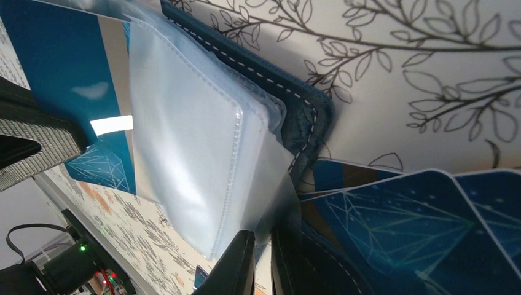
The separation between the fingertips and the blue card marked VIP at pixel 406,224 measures 4.9 cm.
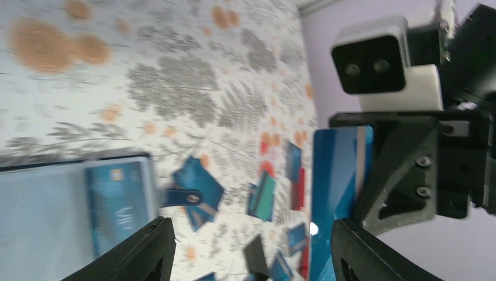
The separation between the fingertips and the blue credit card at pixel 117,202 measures 19.5 cm.
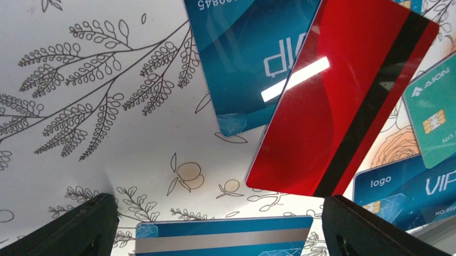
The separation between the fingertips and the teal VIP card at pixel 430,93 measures 10.4 cm.
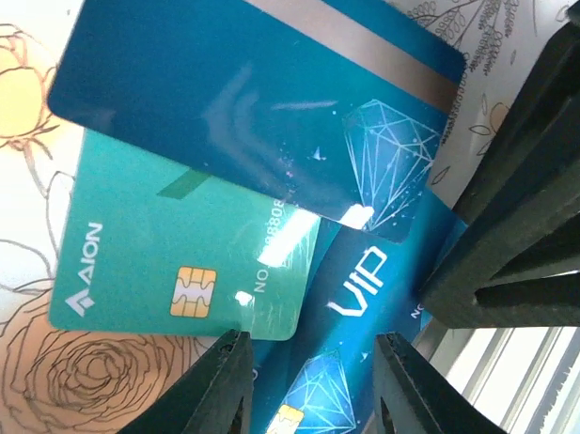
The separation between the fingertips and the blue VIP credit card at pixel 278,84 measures 6.3 cm.
